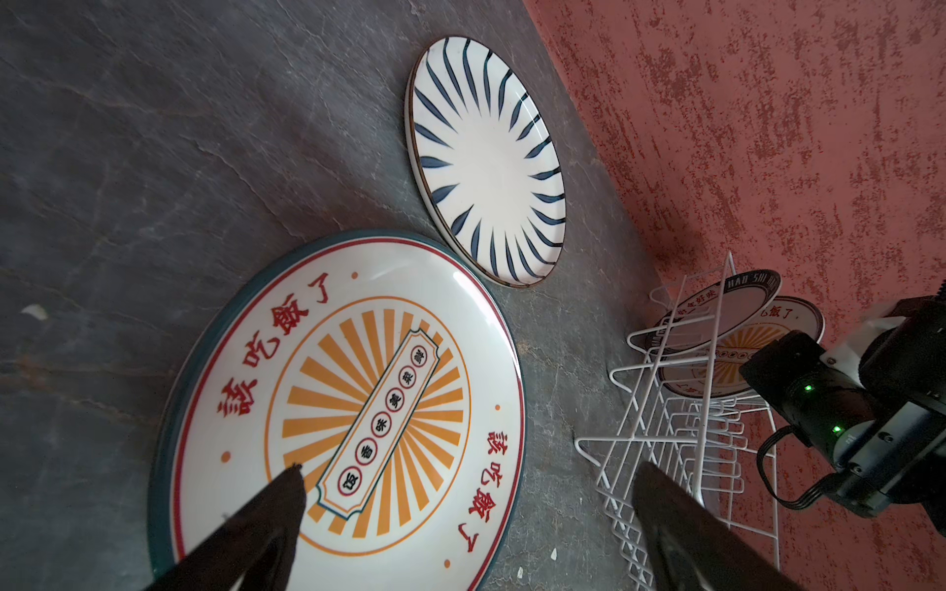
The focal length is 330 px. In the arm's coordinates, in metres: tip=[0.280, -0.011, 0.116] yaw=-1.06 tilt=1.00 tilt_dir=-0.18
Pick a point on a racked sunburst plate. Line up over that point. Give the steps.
Racked sunburst plate: pixel (350, 372)
Where the gripper would land: (328, 445)
Offset right in the picture ≈ 0.008 m
Offset up in the picture ≈ 0.031 m
Picture right, in the arm's axes = (cos(yaw), sin(yaw)) = (cos(-1.06), sin(-1.06)) = (0.489, -0.872)
Picture up, in the arm's axes = (-sin(yaw), cos(yaw)) = (0.872, 0.489)
Move = offset right × picture right + offset up × picture up = 0.008 × (0.489, -0.872) + 0.031 × (0.872, 0.489) = (0.031, 0.008) m
Target = tip + move = (0.280, -0.011) + (0.031, 0.008) = (0.311, -0.003) m
Length of the move = √(0.031² + 0.008²) = 0.032 m
Already lined up (within 0.02 m)? 0.032 ≥ 0.02, so no
